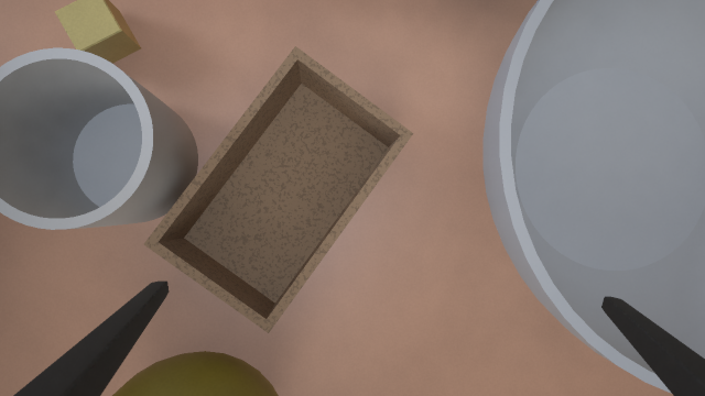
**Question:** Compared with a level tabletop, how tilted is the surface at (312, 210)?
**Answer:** ~0 degrees

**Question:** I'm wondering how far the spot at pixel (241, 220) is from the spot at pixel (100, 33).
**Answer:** ~8.8 centimetres

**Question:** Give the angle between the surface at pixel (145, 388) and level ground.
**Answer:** ~64 degrees

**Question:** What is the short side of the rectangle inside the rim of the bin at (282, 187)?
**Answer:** ~4.6 centimetres

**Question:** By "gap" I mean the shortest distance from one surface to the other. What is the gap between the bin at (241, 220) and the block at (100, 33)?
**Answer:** ~5.9 centimetres

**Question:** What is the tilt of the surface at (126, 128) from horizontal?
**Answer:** ~0 degrees

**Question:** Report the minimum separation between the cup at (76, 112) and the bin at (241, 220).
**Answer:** ~0.6 centimetres

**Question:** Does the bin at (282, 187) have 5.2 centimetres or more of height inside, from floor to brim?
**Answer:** nope

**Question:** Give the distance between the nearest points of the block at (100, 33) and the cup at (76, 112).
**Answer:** ~1.4 centimetres

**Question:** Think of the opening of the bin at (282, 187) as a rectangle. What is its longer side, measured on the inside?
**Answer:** ~8.1 centimetres

